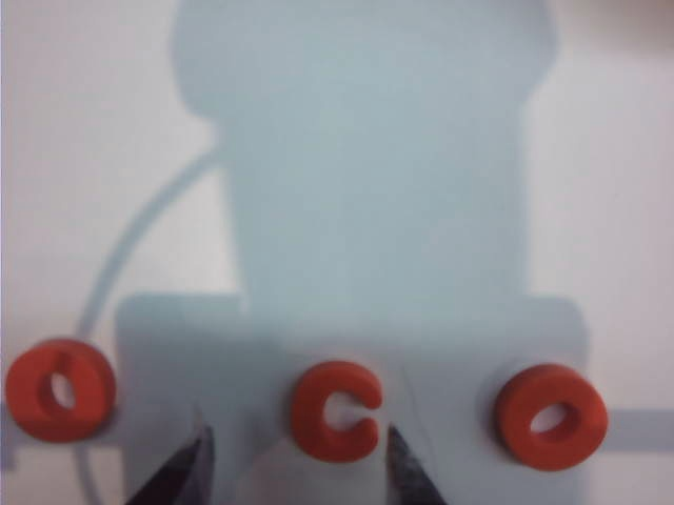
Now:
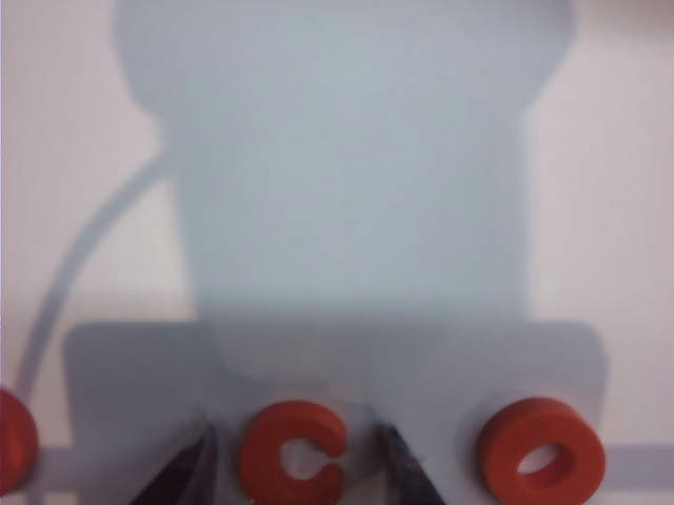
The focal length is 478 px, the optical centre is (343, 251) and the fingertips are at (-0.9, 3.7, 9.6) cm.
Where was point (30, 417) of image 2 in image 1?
[107, 365]
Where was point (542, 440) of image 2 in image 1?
[551, 400]
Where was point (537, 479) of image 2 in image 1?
[548, 434]
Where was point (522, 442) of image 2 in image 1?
[534, 402]
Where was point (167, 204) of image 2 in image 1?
[218, 189]
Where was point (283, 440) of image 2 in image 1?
[327, 394]
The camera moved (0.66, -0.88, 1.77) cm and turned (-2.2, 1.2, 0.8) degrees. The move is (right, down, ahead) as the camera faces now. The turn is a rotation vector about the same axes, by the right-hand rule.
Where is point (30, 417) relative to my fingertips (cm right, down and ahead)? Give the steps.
Same point in image 1: (107, 365)
Lens distortion: small
Without the rotation = (107, 365) rotated by (2.2, -1.2, -0.8) degrees = (98, 350)
Shift in x = 98 - 30 = 68 px
Pixels from centre = 98 - 343 = -245 px
Depth = (focal length · move right - pixels from centre · move ahead) / shift = (478 · 0.66 - (-245) · 1.77) / 68 = (315.48 - (-433.65)) / 68 = 749.13 / 68 = 11.0 cm
Right of the camera = (x - centre x) · depth / focal length = (30 - 343) · 11.0 / 478 = -7.2 cm
Down from the camera = (y - centre y) · depth / focal length = (417 - 251) · 11.0 / 478 = 3.8 cm
Offset = (right, down, depth) - fingertips = (-7.2, 3.8, 11.0) - (-0.9, 3.7, 9.6) = (-6.3, 0.1, 1.4) cm
Is that point where the fingertips would close? no
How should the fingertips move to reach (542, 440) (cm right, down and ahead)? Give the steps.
Same point in image 1: (551, 400)
Lens distortion: small
Without the rotation = (551, 400) rotated by (2.2, -1.2, -0.8) degrees = (539, 376)
Shift in y = 376 - 440 = -64 px
Pixels from centre = 376 - 251 = 125 px
Depth = (focal length · move down - pixels from centre · move ahead) / shift = (478 · (-0.88) - 125 · 1.77) / (-64) = (-420.64 - 221.25) / (-64) = -641.89 / (-64) = 10.0 cm
Right of the camera = (x - centre x) · depth / focal length = (542 - 343) · 10.0 / 478 = 4.2 cm
Down from the camera = (y - centre y) · depth / focal length = (440 - 251) · 10.0 / 478 = 4.0 cm
Offset = (right, down, depth) - fingertips = (4.2, 4.0, 10.0) - (-0.9, 3.7, 9.6) = (5.1, 0.3, 0.4) cm
Is that point where the fingertips would close? no
